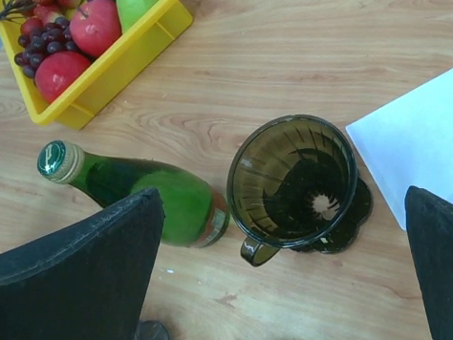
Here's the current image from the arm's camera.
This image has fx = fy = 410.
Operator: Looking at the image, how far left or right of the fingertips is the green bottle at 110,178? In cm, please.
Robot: Close to 12.1cm left.
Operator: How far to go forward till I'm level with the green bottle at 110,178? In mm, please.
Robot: Approx. 91mm.
